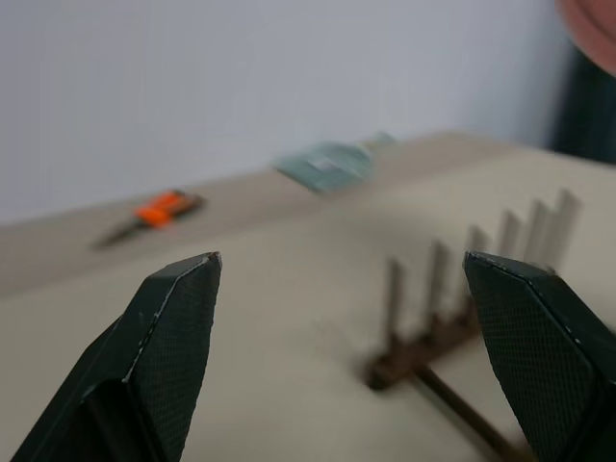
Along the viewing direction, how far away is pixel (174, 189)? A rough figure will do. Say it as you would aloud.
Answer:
Fifty-six centimetres.
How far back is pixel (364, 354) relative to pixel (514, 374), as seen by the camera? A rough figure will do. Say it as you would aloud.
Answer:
Nineteen centimetres.
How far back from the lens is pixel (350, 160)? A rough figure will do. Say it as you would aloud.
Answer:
Sixty-one centimetres.
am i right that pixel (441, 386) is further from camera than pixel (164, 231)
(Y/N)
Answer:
N.
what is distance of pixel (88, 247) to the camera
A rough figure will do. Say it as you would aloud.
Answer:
Forty-one centimetres.
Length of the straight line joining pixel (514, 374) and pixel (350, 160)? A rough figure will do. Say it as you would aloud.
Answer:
Fifty-five centimetres.
